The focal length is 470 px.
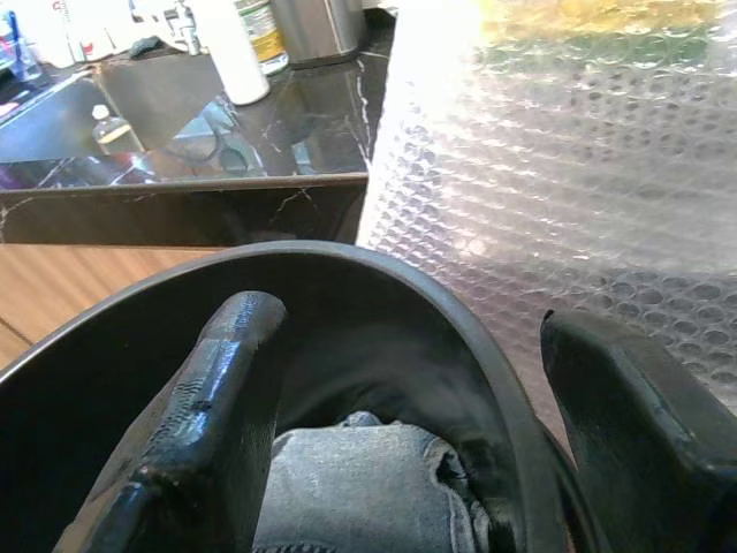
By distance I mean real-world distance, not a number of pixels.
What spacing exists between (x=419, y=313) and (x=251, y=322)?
3.81 inches

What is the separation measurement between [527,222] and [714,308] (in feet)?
0.254

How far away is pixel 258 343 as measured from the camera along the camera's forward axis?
7.7 cm

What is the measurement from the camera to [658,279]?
18.4cm

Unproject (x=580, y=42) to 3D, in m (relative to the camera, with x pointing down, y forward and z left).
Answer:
(-0.074, 0.146, -0.065)

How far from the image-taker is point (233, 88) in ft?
2.053

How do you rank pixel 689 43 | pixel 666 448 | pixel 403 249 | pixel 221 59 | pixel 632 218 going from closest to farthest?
1. pixel 666 448
2. pixel 689 43
3. pixel 632 218
4. pixel 403 249
5. pixel 221 59

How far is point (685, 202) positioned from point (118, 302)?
0.866 ft

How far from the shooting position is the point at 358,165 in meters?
0.448

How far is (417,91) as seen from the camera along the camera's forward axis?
18.6 cm

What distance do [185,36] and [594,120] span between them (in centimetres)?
90.5

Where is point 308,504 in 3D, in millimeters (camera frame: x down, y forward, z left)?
(151, 309, 44)

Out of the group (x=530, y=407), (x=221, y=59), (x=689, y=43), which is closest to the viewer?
(x=530, y=407)

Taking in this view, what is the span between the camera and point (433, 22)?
0.546 ft

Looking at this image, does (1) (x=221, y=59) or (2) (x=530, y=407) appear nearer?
(2) (x=530, y=407)

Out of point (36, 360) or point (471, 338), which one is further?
point (36, 360)

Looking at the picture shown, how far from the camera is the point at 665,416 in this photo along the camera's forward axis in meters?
0.063

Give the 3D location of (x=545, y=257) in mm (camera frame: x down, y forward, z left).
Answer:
(-8, 199, -72)

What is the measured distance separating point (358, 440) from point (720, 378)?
204mm

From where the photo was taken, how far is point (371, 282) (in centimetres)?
19.2

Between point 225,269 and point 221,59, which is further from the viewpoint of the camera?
point 221,59

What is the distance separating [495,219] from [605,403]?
0.130 metres

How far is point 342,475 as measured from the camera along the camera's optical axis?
309 mm
